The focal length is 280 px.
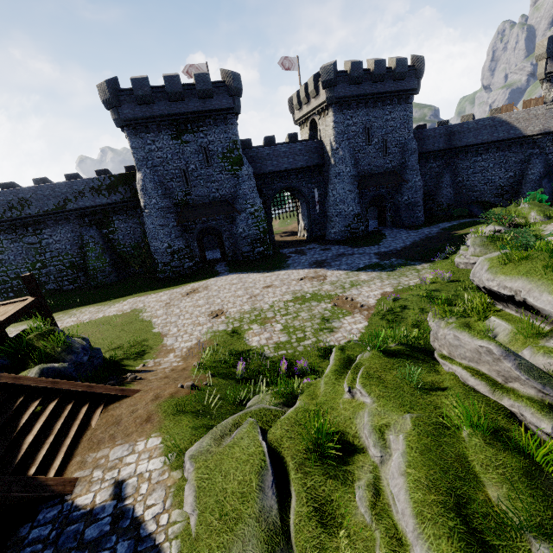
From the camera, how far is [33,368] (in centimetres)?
862

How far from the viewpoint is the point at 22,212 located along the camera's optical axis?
85.0 feet

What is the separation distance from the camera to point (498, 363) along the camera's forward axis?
571cm

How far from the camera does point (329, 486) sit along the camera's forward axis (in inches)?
188

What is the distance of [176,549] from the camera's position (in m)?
4.48

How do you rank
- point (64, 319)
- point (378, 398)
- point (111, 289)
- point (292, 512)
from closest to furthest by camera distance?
point (292, 512) → point (378, 398) → point (64, 319) → point (111, 289)

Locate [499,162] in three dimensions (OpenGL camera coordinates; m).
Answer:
(25.47, 13.06, -31.53)

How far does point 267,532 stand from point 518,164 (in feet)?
134

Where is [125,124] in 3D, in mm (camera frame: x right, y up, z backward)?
(-12943, 13017, -23734)

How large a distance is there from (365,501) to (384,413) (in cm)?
149

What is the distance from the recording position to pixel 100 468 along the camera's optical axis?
6.10 m

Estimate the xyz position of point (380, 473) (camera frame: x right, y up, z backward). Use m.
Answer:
(1.79, -3.37, -4.74)

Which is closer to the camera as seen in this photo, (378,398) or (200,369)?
(378,398)

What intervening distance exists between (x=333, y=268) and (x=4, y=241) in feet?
102

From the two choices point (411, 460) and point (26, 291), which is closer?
point (411, 460)

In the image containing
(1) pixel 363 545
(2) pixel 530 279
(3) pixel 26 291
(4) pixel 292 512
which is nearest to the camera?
(1) pixel 363 545

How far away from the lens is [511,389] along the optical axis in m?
5.63

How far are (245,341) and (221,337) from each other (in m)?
1.52

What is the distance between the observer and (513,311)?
944 centimetres

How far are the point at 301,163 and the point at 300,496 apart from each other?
105 feet

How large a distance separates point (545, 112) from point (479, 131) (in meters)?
5.44

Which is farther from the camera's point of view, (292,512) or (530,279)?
(530,279)

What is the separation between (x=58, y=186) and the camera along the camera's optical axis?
26.1 meters
